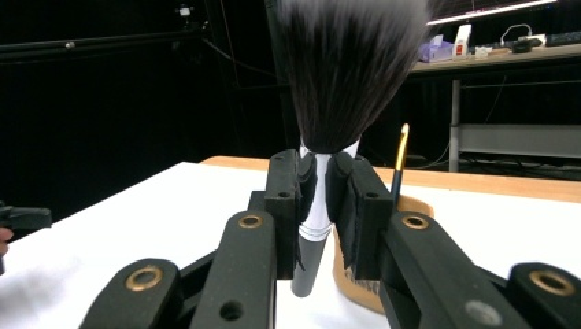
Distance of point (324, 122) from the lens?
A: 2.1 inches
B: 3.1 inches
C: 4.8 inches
B
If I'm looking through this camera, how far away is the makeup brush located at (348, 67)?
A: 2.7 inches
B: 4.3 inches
A
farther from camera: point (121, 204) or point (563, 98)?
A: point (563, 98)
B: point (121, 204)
A
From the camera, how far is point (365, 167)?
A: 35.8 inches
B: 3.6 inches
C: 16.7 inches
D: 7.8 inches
B
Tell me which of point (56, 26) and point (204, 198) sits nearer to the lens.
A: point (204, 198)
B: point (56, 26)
A
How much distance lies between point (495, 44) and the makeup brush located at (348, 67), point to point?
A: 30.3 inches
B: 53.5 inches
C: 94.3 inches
B
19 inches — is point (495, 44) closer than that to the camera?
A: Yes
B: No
B
